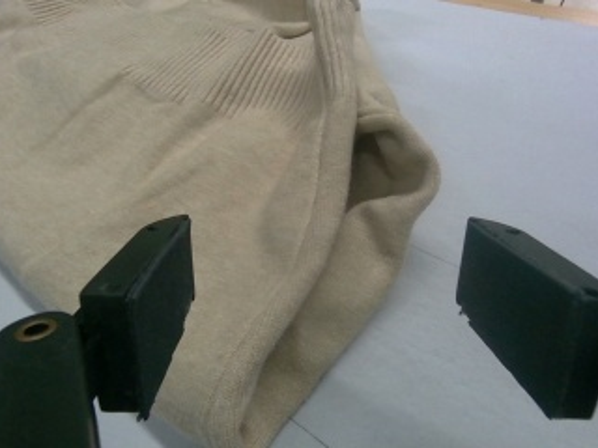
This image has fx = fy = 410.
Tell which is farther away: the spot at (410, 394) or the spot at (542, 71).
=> spot at (542, 71)
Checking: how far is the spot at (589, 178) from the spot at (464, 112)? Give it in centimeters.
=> 8.2
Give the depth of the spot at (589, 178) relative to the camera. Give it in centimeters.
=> 22.0
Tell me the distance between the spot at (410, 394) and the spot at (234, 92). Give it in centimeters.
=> 20.9
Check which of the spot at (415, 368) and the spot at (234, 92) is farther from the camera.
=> spot at (234, 92)
